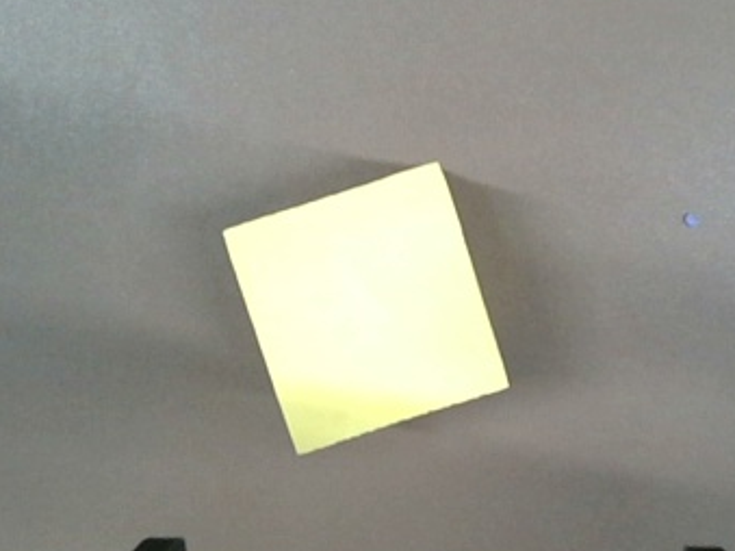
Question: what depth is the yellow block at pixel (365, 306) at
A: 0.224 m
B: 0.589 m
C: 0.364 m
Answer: A

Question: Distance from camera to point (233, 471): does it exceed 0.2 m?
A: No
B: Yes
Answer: B

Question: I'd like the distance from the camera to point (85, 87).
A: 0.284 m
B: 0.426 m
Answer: A

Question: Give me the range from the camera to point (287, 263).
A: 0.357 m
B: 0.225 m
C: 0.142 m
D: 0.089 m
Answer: B

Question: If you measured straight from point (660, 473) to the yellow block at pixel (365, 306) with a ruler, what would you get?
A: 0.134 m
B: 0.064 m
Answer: A

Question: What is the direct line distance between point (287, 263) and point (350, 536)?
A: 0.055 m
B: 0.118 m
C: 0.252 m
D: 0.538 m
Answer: B

